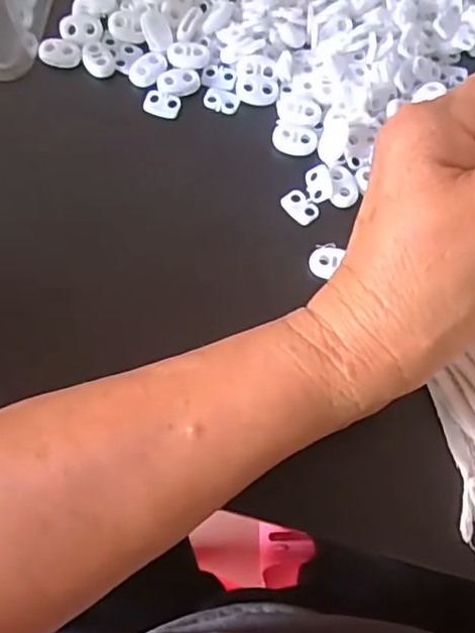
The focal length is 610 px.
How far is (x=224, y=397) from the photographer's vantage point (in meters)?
0.200

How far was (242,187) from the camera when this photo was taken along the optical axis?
37.1 centimetres

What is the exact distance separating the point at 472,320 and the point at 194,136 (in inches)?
8.54

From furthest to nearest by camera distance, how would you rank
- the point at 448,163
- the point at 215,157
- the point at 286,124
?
the point at 215,157 > the point at 286,124 > the point at 448,163

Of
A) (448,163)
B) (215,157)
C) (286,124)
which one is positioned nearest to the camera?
(448,163)

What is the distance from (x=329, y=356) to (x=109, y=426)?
0.077 meters

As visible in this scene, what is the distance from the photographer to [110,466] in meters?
0.200

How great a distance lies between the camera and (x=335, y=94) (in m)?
0.317

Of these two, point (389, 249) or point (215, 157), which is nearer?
point (389, 249)

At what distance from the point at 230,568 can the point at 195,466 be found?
769 millimetres

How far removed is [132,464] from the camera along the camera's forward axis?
0.656 ft

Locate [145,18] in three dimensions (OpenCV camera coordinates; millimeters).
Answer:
(-49, -159, 328)

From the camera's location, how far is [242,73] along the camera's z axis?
1.061 ft

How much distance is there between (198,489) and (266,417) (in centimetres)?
3.4

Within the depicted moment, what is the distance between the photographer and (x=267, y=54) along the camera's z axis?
12.86 inches

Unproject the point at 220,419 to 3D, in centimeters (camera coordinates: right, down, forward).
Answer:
(-0.6, 3.4, 19.9)

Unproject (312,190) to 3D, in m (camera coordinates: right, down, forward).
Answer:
(0.038, -0.064, 0.307)

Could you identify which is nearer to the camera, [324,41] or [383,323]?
[383,323]

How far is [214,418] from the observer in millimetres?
200

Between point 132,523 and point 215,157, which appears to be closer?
point 132,523

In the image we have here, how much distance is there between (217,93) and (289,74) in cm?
4.0

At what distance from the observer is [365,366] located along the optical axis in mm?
198

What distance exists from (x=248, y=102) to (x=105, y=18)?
0.093 metres
